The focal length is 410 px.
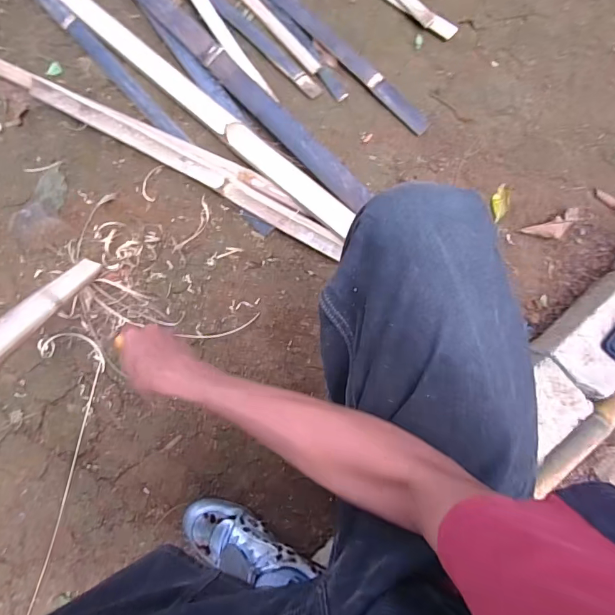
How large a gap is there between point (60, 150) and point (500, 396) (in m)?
0.757

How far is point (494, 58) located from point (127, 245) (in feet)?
2.481

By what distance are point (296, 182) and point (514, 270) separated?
1.366 feet

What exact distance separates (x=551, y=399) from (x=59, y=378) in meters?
0.777

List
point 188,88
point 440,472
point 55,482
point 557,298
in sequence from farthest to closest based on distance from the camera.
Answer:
point 557,298
point 188,88
point 55,482
point 440,472

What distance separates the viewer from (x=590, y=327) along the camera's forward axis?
71.1 centimetres

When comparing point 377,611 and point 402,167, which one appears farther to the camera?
point 402,167

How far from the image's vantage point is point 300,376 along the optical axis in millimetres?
703

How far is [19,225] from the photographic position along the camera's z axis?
62.4 cm

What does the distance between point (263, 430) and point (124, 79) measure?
2.240 ft

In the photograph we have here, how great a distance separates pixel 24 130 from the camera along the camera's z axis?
65.7 centimetres

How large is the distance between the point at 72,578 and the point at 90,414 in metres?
0.262

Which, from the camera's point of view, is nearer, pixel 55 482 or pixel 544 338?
pixel 55 482

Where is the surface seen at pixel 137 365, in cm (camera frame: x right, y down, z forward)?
(-18.6, 6.2, 42.2)

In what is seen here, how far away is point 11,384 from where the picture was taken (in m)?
0.618

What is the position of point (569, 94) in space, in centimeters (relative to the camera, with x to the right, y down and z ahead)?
(46.4, -39.0, 81.9)

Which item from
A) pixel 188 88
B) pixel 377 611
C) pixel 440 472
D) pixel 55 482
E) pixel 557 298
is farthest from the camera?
pixel 557 298

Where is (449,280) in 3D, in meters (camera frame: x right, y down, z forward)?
(0.102, -0.022, 0.329)

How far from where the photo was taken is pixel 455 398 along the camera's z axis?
358 millimetres

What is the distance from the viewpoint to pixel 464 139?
0.779 m

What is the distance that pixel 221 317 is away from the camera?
2.267 ft

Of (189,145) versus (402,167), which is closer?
(189,145)

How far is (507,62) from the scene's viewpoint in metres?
0.816
